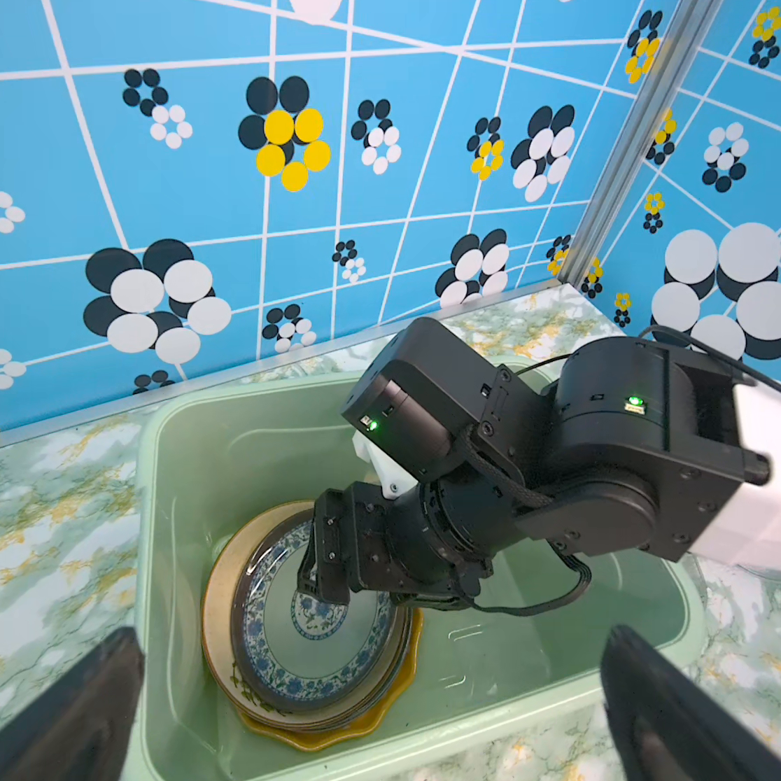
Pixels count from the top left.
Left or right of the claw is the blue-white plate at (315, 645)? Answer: left
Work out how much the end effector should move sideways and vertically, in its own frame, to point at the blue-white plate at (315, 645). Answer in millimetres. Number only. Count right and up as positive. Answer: [-41, -289]
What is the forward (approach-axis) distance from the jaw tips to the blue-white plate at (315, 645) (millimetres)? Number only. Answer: 209
